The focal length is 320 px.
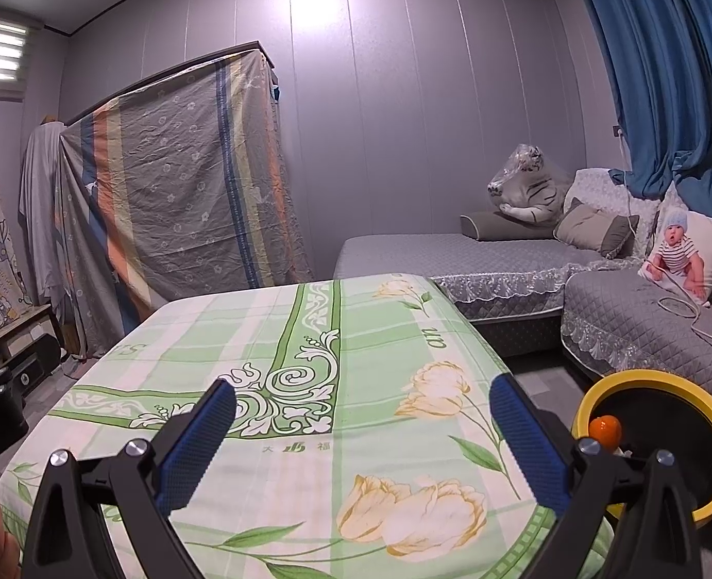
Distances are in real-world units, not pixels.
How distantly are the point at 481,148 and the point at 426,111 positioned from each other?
0.443 meters

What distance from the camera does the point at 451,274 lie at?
3.740 ft

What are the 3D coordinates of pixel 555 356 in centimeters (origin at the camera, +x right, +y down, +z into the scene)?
(92.6, 30.9, 124.2)

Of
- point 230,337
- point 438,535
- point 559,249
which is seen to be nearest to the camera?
point 438,535

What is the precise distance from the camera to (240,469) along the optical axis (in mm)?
248

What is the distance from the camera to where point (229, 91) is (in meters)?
1.238

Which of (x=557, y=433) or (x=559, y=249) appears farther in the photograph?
(x=559, y=249)

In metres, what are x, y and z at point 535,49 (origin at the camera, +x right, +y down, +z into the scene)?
(1.333, -1.814, 1.577)

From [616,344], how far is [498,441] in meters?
0.866

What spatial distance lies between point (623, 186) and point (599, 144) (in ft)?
2.277

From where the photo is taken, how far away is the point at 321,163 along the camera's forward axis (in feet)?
6.127

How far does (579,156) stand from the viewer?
6.043 ft

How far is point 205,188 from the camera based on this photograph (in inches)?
54.53

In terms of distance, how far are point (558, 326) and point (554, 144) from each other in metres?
1.529

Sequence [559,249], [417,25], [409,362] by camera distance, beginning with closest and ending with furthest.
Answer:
1. [409,362]
2. [559,249]
3. [417,25]

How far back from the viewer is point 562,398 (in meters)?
0.983

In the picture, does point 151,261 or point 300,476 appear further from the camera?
point 151,261

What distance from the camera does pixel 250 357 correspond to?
0.461m

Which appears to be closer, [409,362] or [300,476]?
[300,476]

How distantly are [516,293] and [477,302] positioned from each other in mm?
166

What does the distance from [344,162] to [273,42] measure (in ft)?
3.346

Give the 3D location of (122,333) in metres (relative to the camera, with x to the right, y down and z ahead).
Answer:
(-1.449, 0.266, 1.558)

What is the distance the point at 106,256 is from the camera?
4.698ft
